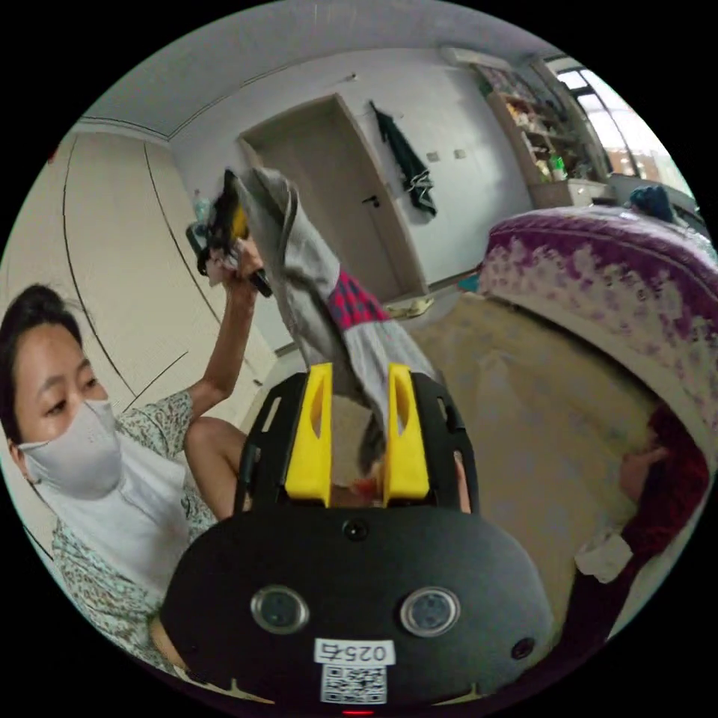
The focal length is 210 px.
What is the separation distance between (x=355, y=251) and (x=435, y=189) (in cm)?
102.8

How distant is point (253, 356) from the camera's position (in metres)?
1.806

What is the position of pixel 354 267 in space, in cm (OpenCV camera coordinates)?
(-6.3, -105.7, 208.0)

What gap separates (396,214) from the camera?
1586 millimetres

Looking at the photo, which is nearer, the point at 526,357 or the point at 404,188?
the point at 526,357

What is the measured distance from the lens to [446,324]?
1.341 meters

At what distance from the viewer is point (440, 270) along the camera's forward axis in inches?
74.26

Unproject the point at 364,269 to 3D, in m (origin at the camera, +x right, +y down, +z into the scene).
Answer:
(0.049, -1.044, 2.108)

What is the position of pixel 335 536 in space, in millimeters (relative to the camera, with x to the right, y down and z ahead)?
(-6, 42, 41)

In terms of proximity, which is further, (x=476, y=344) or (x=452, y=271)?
(x=452, y=271)

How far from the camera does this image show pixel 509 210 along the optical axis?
1521mm

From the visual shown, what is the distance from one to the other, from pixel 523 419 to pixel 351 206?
7.350ft

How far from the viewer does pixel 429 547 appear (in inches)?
1.51

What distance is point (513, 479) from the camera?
0.468 meters

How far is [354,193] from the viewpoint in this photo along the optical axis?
5.493ft

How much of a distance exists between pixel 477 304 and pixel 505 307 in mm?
212

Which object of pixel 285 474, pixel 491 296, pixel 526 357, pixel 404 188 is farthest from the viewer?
pixel 404 188

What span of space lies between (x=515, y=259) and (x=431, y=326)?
0.749 m

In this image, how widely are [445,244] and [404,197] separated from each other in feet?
1.975

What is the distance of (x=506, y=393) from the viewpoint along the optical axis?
72.1cm

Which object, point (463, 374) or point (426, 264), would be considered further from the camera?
point (426, 264)

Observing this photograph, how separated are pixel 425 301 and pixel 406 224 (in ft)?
2.491

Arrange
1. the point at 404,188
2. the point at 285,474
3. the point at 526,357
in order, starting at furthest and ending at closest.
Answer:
1. the point at 404,188
2. the point at 526,357
3. the point at 285,474
